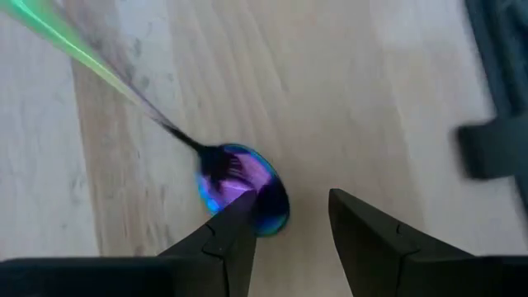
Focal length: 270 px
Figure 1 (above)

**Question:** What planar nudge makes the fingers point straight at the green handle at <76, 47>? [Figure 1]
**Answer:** left 99mm, up 59mm

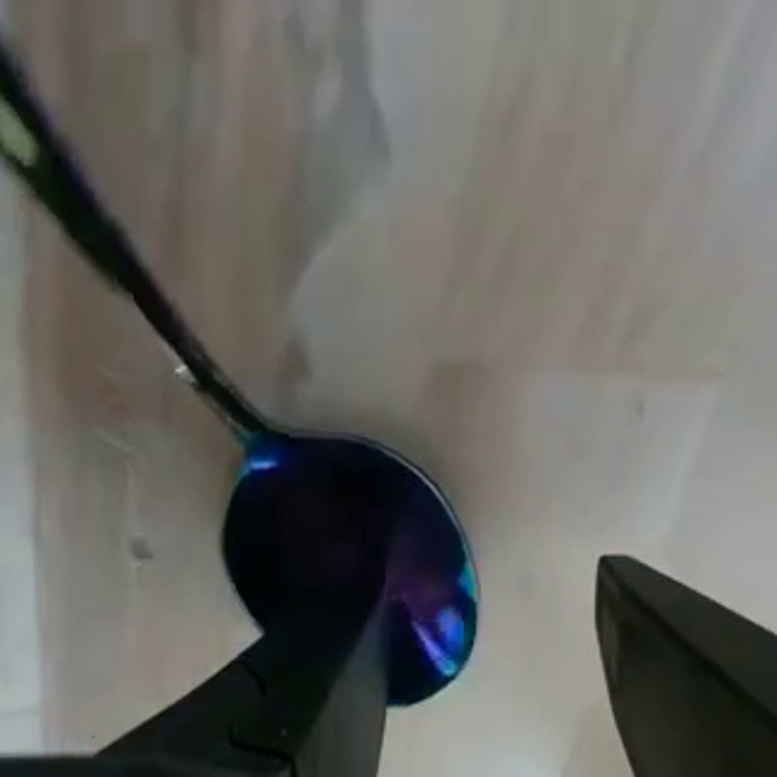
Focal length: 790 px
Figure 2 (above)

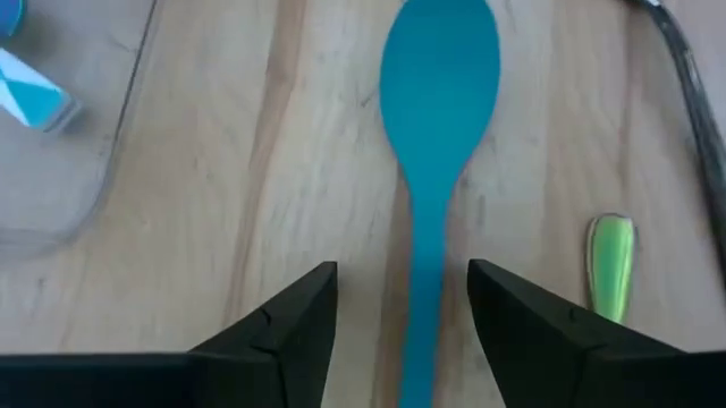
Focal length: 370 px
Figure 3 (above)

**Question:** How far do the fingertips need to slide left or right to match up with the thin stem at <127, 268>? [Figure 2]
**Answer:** left 40mm

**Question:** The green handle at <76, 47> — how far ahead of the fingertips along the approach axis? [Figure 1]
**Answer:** 35mm

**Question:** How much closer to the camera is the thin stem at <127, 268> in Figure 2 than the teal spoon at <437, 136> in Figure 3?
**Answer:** 26mm

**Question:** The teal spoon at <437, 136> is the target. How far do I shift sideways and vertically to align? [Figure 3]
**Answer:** right 11mm, up 38mm

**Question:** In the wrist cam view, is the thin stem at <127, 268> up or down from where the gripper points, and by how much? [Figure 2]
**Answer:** up 45mm

